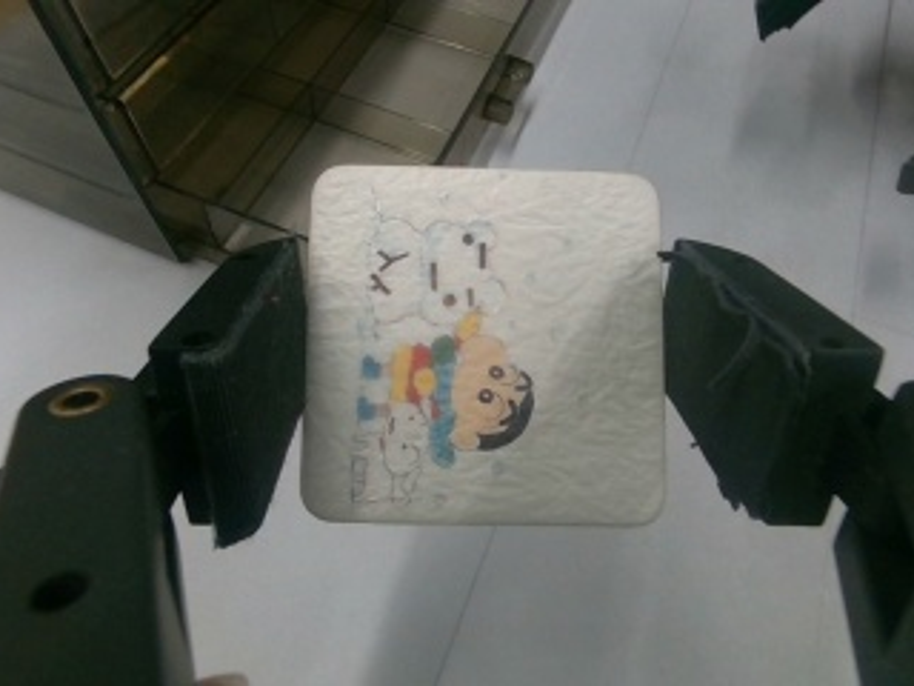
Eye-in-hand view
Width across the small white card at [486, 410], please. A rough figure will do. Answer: About 0.06 metres.
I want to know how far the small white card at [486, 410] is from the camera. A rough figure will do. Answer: About 0.10 metres.
